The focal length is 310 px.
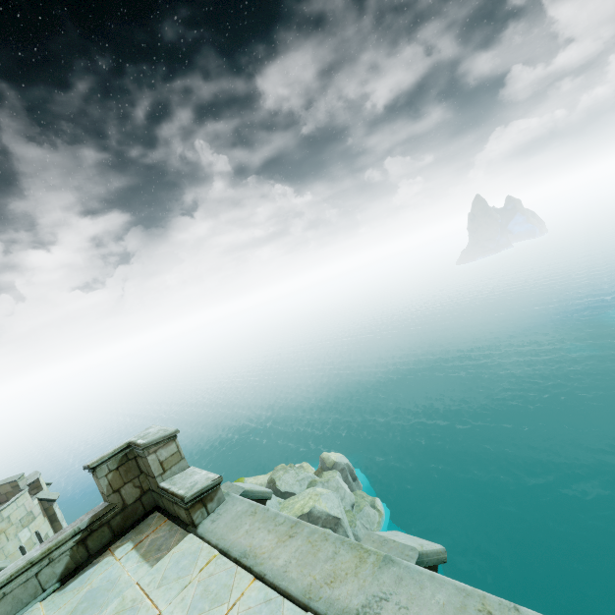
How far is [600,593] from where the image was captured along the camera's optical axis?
3033cm

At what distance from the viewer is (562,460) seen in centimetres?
4328

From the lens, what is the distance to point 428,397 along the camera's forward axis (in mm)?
64973

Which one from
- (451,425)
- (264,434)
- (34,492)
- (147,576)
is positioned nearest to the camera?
(147,576)

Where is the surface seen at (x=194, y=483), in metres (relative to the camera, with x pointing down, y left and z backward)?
(2.94, 1.89, -5.19)

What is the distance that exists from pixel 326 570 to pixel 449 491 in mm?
44769

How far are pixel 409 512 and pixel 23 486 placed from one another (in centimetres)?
3868

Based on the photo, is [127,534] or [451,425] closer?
[127,534]

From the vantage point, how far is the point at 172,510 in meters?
5.35

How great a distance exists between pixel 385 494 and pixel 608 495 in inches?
1082

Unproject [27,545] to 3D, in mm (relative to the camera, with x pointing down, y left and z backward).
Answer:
(13771, 16153, -17946)

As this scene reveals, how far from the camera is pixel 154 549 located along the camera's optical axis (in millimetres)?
4819

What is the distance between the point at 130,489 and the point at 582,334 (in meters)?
78.6

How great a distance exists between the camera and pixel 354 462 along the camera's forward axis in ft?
152

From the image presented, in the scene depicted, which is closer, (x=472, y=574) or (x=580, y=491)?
(x=472, y=574)

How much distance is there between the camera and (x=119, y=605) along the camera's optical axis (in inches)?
156

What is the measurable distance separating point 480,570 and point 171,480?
132ft

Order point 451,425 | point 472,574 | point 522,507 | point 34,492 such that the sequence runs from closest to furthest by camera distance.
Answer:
1. point 34,492
2. point 472,574
3. point 522,507
4. point 451,425

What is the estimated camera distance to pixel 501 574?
31197 millimetres

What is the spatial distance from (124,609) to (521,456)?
53.0 meters

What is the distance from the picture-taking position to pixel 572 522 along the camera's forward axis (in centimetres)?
3755

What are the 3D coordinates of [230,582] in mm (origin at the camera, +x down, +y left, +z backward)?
(3305, 927, -3745)

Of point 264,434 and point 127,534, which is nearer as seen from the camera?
point 127,534
